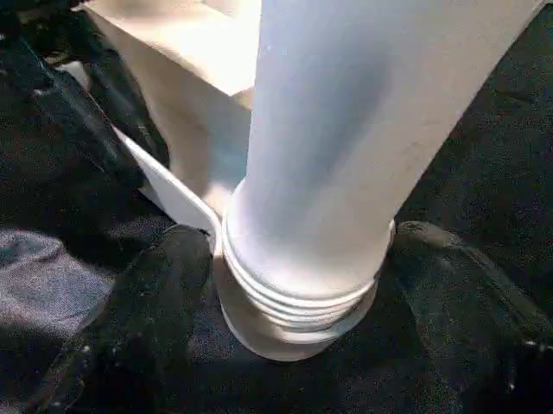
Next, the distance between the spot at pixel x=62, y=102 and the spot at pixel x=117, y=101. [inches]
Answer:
1.0 in
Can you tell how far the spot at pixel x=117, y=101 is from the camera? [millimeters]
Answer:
Looks like 167 mm.
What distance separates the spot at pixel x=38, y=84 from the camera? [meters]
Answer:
Depth: 0.147 m.
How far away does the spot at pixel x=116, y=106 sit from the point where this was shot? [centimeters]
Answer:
The spot at pixel x=116, y=106 sits about 16.7 cm away.
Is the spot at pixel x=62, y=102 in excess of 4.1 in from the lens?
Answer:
Yes
